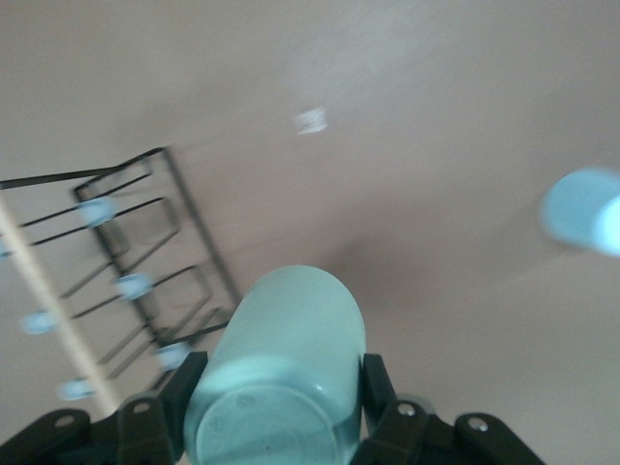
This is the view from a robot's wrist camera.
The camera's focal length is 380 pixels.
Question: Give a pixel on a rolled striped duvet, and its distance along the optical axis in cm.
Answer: I can't see the rolled striped duvet here.

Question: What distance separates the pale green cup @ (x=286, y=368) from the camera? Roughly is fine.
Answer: It's 12 cm away.

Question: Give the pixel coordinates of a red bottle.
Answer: I don't see any red bottle in this image.

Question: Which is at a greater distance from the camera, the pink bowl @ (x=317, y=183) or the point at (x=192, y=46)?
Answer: I can't answer that: there isn't a pink bowl in the photo.

